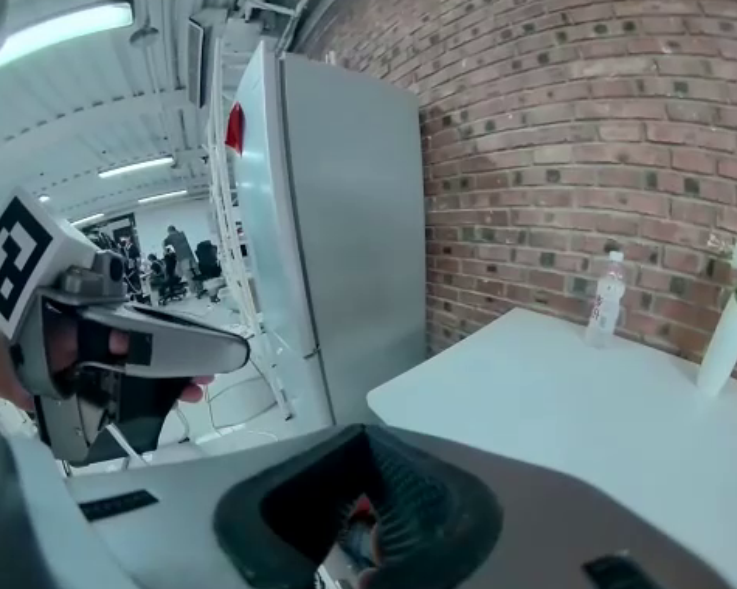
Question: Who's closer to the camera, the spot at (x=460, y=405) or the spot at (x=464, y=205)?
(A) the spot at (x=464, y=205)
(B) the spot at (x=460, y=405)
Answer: (B)

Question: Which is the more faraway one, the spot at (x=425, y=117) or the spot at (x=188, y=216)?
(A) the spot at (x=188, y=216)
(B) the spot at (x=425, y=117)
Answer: (A)

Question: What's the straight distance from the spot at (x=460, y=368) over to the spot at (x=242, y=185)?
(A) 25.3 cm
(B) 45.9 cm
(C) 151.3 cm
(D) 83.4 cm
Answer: (D)

